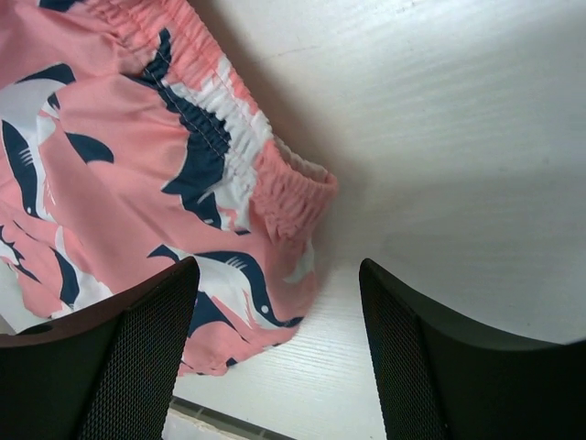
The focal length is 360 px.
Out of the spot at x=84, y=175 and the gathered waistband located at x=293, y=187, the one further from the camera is the spot at x=84, y=175.
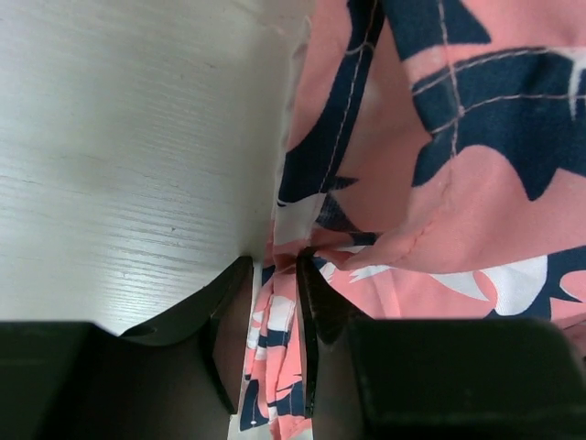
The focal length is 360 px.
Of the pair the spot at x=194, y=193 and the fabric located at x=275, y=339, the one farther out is the fabric located at x=275, y=339.
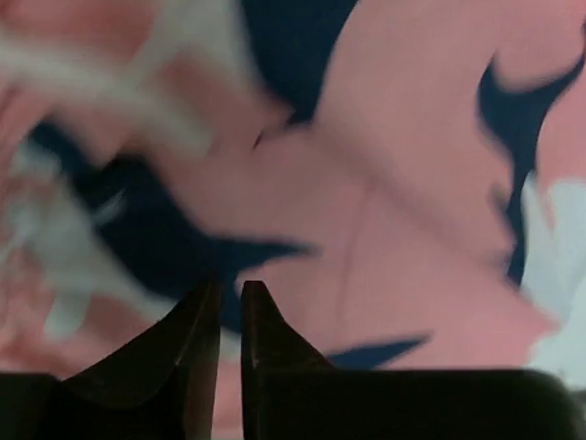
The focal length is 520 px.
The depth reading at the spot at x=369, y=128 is fifteen centimetres.
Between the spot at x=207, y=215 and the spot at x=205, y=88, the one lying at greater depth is the spot at x=207, y=215.
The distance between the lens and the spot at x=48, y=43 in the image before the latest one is seven centimetres.
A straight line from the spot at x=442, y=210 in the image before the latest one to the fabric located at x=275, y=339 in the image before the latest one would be ten centimetres long.
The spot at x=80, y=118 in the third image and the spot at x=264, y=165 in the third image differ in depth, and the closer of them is the spot at x=80, y=118 in the third image.
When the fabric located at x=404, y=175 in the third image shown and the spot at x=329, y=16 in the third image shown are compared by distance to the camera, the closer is the spot at x=329, y=16 in the third image shown.
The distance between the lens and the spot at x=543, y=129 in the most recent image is seventeen centimetres.
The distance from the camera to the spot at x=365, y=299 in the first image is fourteen centimetres.
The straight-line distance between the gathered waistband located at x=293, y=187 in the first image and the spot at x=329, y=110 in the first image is four centimetres.
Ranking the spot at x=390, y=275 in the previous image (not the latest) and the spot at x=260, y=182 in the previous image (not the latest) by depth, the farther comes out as the spot at x=390, y=275 in the previous image (not the latest).
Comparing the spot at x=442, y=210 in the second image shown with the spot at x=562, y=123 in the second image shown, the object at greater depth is the spot at x=442, y=210 in the second image shown.
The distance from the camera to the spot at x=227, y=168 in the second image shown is eleven centimetres.
